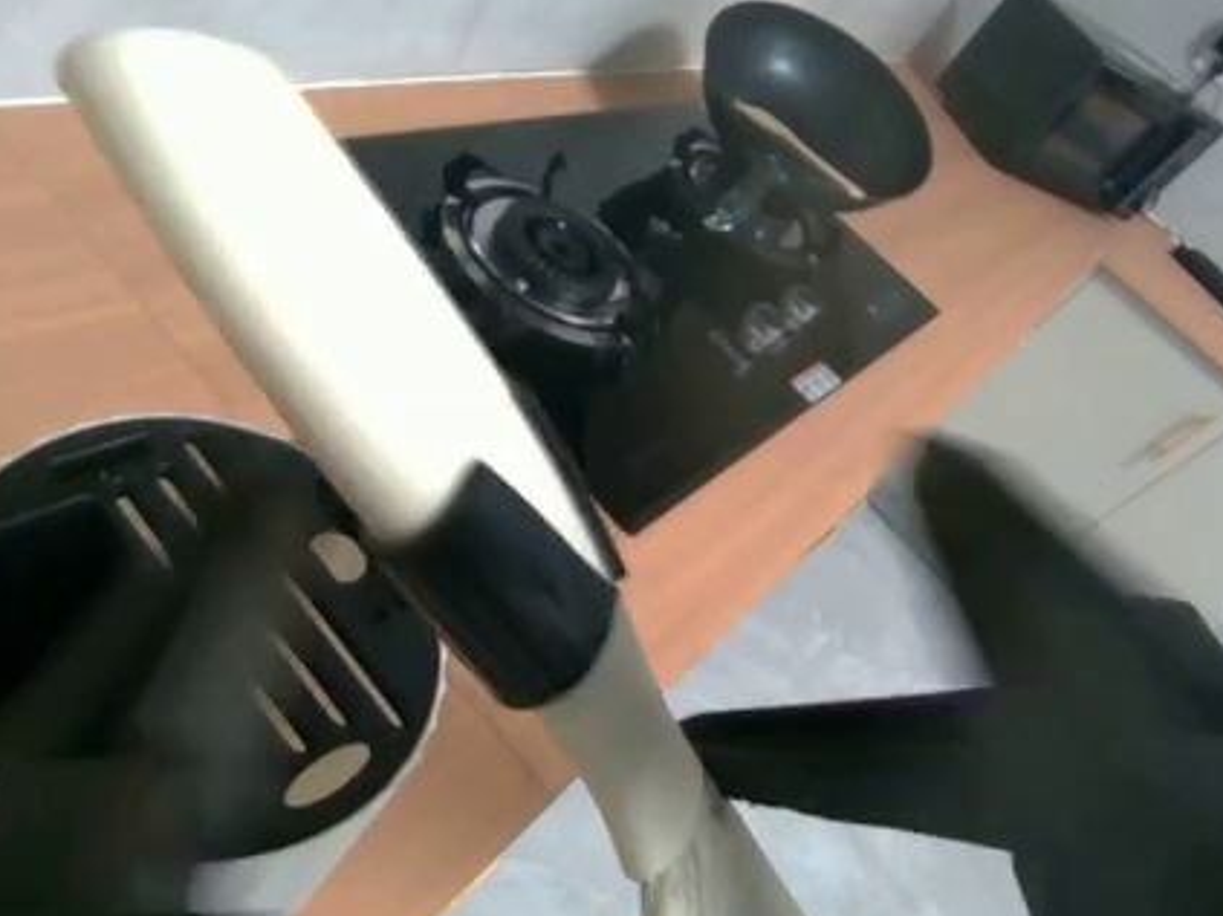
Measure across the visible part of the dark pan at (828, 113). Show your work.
Real span ≈ 26.7 cm
Opposite edges: (706, 45), (928, 168)
Span in pixels = √((928 - 706)² + (168 - 45)²) = 254 px
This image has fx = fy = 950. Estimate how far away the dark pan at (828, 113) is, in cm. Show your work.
Depth = focal length · real span / span in pixels = 950 · 26.7 / 254 = 99.9 cm
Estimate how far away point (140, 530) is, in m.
0.276
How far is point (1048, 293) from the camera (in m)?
1.307
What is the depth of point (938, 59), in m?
1.612
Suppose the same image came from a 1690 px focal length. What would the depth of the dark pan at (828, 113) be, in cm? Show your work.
Depth = focal length · real span / span in pixels = 1690 · 26.7 / 254 = 177.6 cm
